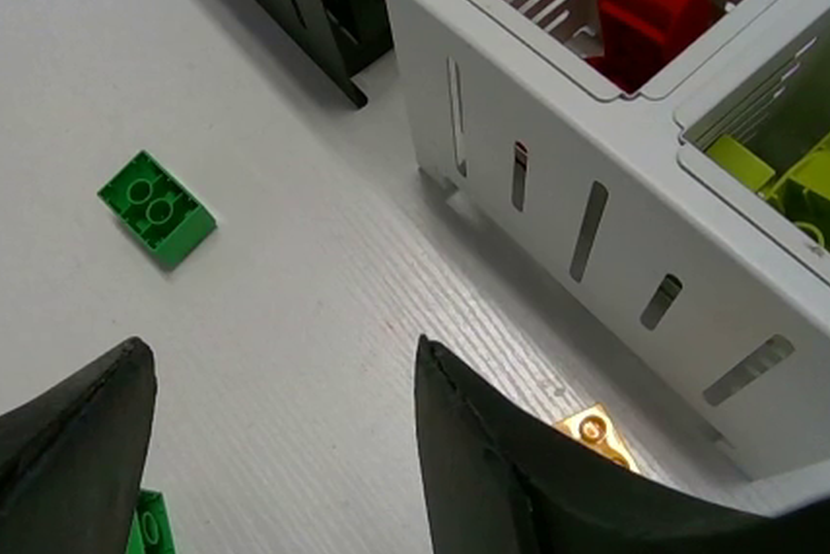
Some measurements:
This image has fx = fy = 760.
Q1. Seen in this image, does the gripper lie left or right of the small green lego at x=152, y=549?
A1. right

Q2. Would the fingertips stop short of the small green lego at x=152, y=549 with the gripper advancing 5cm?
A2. no

